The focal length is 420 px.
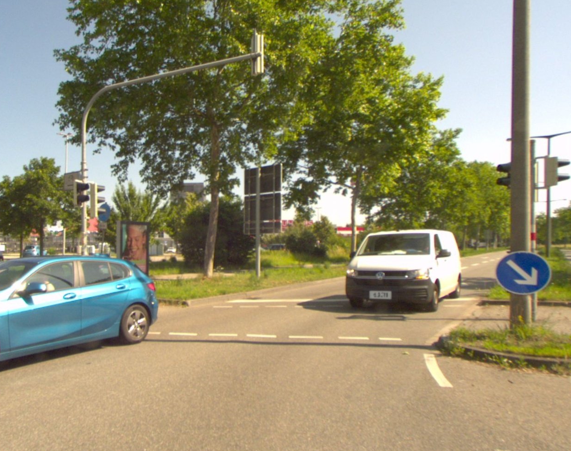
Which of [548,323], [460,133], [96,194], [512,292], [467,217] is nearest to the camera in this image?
[512,292]

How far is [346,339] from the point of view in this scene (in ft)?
25.4

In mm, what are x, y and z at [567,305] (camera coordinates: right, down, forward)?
(6279, 1933, 11855)

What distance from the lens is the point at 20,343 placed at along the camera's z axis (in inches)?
172

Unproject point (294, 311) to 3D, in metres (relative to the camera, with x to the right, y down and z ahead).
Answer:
(0.13, 2.22, 11.16)

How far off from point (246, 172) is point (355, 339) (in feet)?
41.6

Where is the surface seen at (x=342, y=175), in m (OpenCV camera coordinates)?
(3.14, -3.04, 28.47)

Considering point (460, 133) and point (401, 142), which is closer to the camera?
point (401, 142)

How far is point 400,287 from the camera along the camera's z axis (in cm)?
1066

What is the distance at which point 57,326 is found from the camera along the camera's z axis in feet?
16.0

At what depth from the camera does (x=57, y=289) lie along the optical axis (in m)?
5.40

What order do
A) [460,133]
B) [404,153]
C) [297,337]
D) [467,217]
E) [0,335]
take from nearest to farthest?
[0,335] < [297,337] < [404,153] < [460,133] < [467,217]

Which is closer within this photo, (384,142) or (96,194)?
(96,194)

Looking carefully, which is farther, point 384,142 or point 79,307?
point 384,142

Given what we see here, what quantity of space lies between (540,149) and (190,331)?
7.49 meters

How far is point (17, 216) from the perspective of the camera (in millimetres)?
21942

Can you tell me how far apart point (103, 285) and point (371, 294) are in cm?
666

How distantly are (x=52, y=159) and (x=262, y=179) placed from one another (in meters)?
14.6

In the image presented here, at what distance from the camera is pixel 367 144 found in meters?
26.1

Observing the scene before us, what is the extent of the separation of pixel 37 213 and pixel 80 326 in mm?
21836

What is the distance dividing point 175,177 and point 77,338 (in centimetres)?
1384

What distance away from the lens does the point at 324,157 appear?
3134 cm

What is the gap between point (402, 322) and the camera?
971 cm
